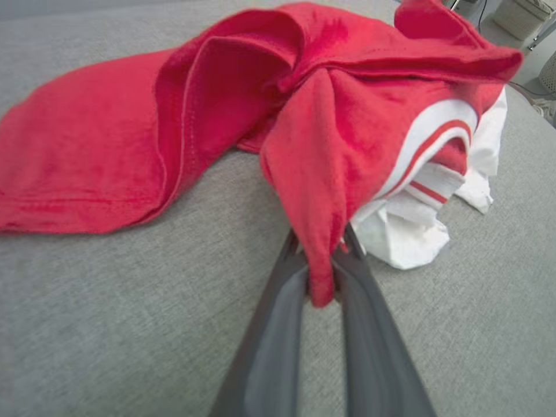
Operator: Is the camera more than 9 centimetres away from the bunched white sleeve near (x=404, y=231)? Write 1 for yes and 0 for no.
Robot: 1
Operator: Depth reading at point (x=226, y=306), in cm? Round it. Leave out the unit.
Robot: 13
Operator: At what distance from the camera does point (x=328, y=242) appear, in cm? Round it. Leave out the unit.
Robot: 8
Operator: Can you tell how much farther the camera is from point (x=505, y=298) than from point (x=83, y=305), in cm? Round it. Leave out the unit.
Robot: 5
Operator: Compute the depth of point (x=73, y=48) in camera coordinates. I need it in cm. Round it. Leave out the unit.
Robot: 19
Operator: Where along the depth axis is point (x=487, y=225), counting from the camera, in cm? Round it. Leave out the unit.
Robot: 20
